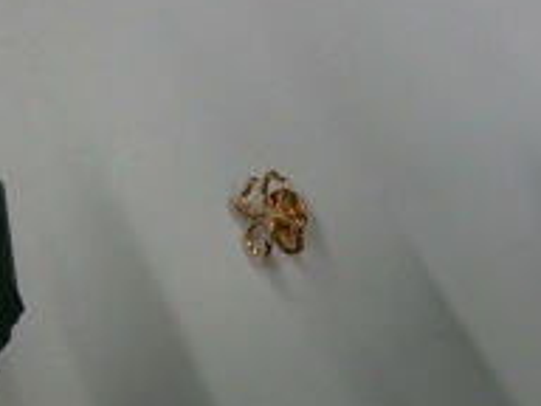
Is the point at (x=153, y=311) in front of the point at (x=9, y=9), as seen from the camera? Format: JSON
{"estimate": true}

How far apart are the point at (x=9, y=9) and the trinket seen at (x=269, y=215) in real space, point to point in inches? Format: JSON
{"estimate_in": 3.2}

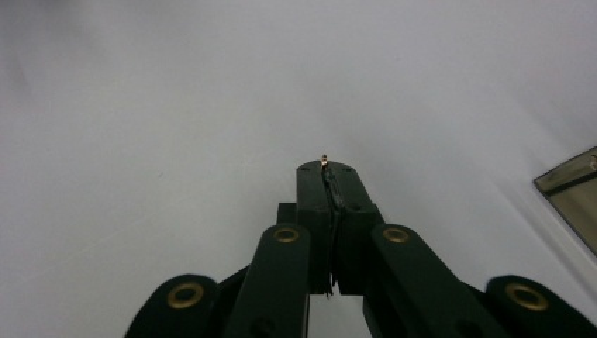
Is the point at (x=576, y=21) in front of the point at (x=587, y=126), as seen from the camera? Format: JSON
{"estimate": false}

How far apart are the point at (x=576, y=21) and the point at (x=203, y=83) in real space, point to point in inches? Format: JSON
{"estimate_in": 8.2}

